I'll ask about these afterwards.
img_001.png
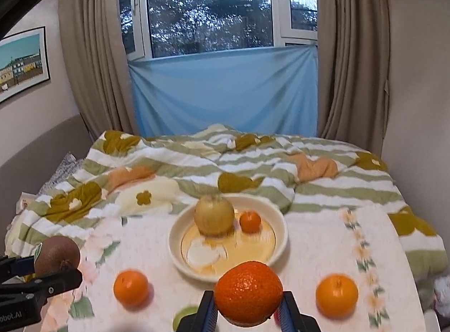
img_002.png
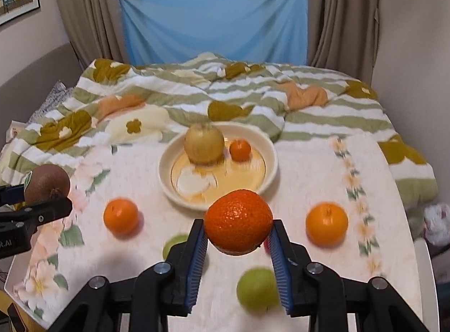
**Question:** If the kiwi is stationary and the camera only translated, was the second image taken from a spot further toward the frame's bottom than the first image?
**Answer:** Yes

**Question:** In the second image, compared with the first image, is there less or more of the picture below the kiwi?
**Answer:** More

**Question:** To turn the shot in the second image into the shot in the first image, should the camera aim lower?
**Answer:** No

